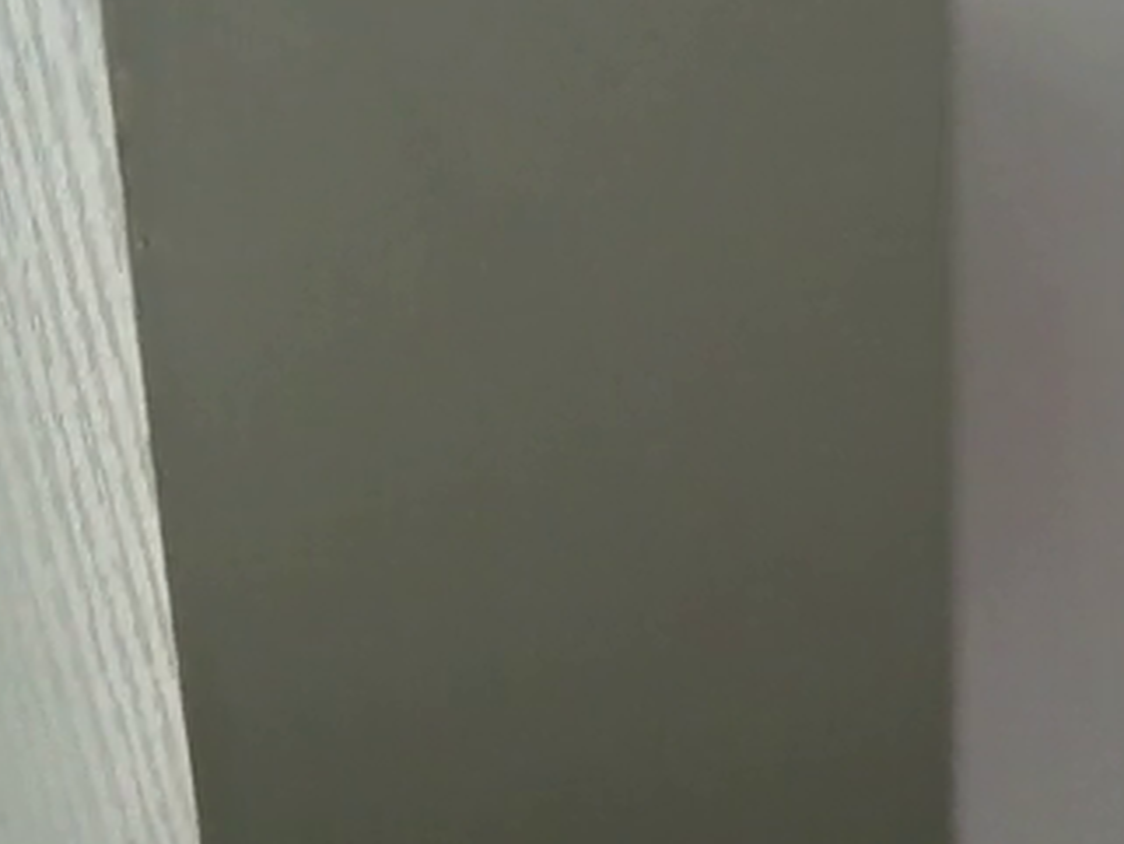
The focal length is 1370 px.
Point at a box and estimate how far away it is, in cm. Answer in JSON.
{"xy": [530, 40], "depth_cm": 6.6}
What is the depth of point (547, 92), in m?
0.066
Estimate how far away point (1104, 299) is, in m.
0.171
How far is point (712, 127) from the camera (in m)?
0.067
